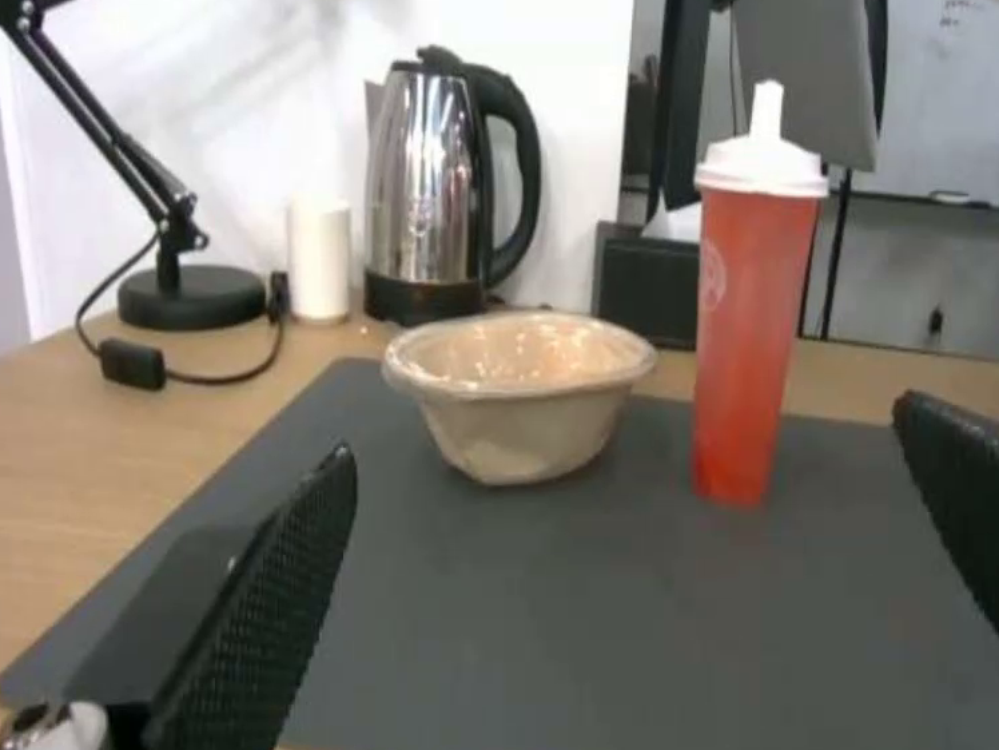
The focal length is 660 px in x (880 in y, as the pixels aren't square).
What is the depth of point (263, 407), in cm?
53.6
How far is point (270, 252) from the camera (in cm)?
90.5
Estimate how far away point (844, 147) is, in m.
1.836
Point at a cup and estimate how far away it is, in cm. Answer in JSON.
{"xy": [761, 183], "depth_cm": 40.2}
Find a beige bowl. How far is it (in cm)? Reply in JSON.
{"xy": [521, 395], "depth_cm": 40.7}
